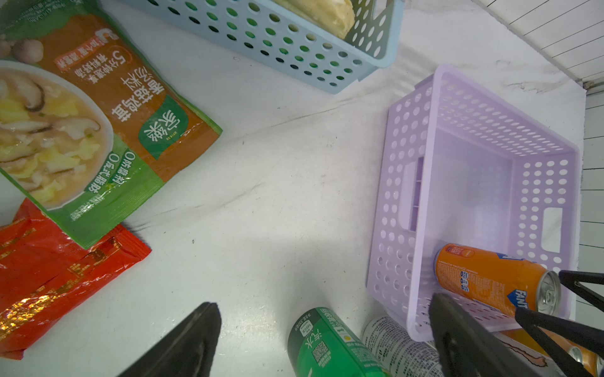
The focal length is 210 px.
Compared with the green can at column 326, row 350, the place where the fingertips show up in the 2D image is higher.
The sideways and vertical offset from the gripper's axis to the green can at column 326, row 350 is 0.011 meters to the right and 0.109 meters down.
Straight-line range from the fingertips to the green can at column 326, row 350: 0.117 meters.
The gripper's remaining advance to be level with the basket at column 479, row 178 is 0.267 meters.
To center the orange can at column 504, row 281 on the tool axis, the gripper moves 0.206 meters to the right and 0.098 meters down.
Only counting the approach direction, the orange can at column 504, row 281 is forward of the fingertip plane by 0.099 meters.
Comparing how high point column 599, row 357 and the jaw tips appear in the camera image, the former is lower.
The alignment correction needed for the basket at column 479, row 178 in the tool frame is 0.282 meters to the right and 0.059 meters down.
